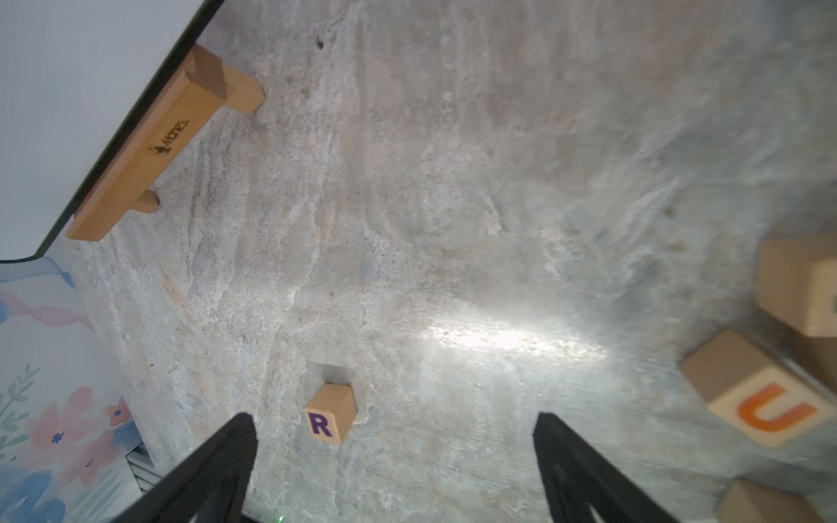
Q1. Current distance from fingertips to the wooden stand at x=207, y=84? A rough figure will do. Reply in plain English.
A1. The separation between the fingertips and the wooden stand at x=207, y=84 measures 7 in.

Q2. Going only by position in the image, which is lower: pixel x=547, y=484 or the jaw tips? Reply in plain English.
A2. In the image, pixel x=547, y=484 appears lower than the jaw tips.

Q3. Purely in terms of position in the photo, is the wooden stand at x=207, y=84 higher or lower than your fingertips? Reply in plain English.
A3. The wooden stand at x=207, y=84 is higher in the photo.

